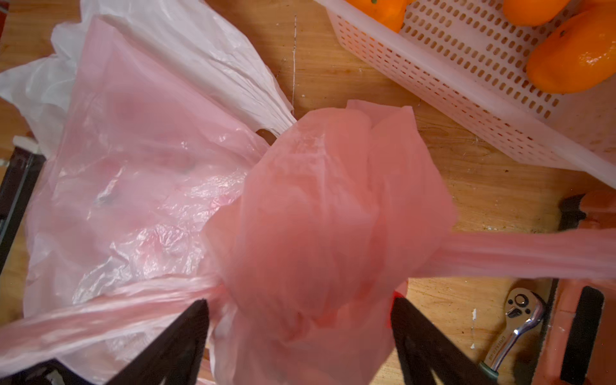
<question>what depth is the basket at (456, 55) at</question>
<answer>27.6 cm</answer>
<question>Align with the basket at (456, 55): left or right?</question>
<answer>right</answer>
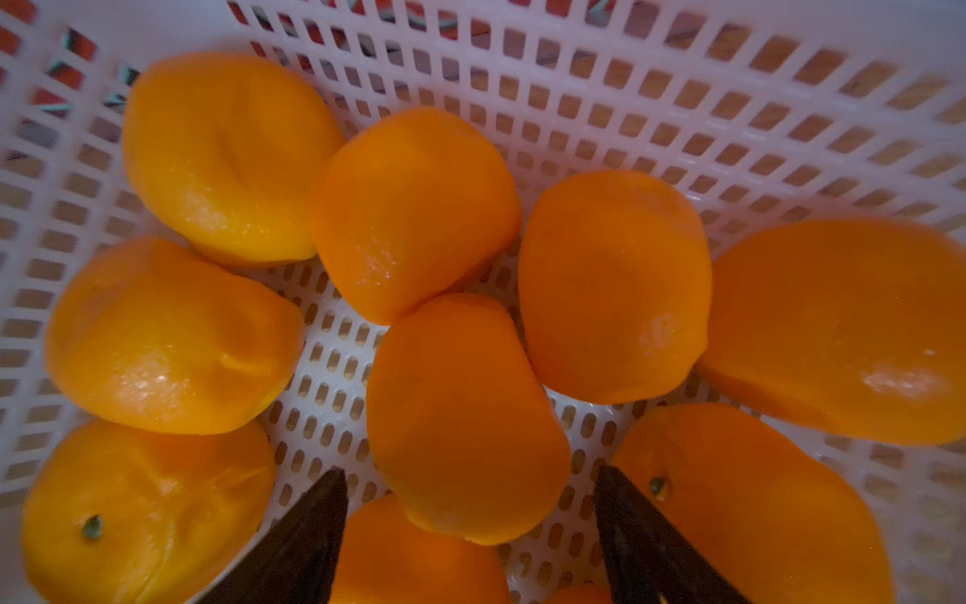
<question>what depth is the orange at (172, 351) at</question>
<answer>10.7 cm</answer>
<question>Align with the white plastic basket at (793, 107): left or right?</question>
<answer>right</answer>
